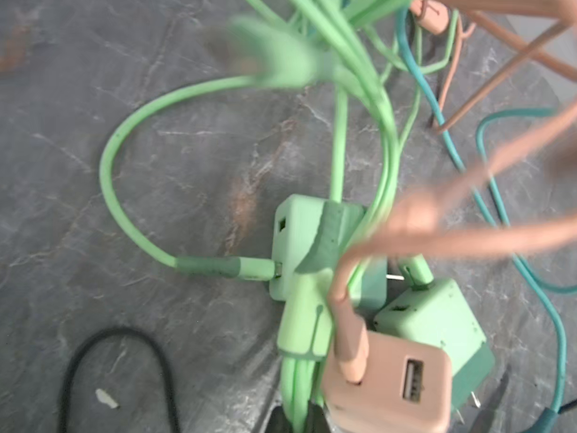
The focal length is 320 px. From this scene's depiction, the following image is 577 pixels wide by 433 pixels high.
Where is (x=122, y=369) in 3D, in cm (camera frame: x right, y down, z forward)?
(-6.1, 5.3, 11.5)

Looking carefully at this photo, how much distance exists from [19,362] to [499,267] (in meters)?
0.239

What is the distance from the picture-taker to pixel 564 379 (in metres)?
0.194

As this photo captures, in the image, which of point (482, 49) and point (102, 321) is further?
point (482, 49)

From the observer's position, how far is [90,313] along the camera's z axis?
0.377 ft

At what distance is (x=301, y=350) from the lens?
83 millimetres

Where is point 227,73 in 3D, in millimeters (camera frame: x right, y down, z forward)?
(-28, -62, 152)

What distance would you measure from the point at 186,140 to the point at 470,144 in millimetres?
174

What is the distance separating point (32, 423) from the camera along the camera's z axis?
0.103 metres

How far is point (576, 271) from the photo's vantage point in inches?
8.62

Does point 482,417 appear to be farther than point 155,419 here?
Yes

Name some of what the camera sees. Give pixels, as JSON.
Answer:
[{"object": "pink plug", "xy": [392, 406]}, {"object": "green cable", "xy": [297, 392]}]

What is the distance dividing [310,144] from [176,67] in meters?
0.068

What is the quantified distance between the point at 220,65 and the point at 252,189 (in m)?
0.056

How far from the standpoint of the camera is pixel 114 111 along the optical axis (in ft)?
0.435

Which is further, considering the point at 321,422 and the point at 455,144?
the point at 455,144

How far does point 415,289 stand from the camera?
144 mm

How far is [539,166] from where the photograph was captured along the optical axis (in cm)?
22.5
